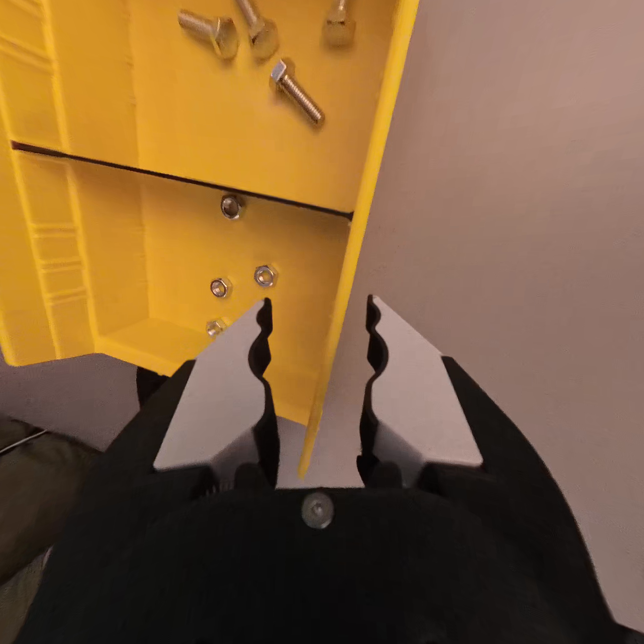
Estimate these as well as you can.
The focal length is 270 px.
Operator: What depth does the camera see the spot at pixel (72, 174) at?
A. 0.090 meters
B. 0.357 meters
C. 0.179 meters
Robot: C
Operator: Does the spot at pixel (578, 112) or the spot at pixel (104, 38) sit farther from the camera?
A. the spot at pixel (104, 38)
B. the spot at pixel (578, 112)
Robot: A
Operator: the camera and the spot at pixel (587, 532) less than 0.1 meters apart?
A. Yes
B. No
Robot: B
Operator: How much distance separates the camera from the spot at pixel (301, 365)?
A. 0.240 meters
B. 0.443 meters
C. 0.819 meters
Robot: A
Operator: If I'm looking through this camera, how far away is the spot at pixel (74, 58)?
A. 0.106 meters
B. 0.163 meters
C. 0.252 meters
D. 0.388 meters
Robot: B
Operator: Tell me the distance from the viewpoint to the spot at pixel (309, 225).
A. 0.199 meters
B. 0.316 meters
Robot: A
